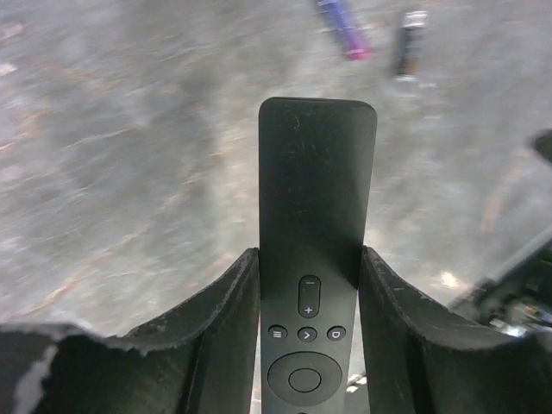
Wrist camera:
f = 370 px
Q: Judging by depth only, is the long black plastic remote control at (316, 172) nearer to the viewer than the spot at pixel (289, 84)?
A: Yep.
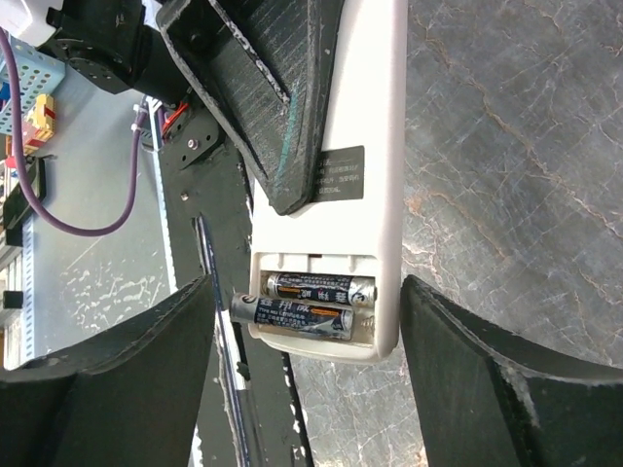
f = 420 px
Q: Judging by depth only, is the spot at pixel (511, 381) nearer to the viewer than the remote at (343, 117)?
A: Yep.
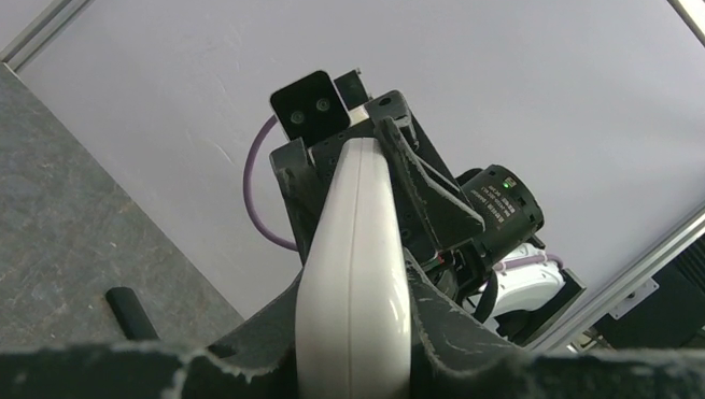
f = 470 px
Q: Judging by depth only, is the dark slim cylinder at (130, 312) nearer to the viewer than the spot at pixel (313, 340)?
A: Nope.
